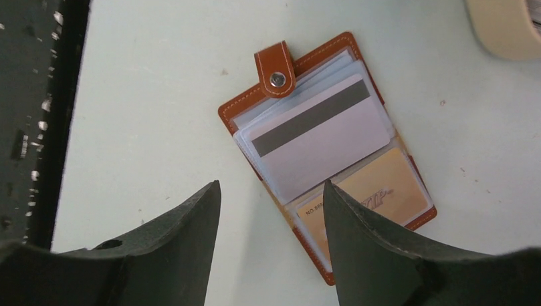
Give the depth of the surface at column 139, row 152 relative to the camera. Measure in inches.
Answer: About 7.6 inches.
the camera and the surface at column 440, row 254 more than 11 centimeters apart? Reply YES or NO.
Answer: NO.
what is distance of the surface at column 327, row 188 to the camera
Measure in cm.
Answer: About 14.1 centimeters.
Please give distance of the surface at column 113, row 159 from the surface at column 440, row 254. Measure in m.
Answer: About 0.194 meters.
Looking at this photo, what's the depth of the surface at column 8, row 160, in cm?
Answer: About 18.3 centimeters.
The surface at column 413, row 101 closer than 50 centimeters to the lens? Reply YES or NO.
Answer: YES.
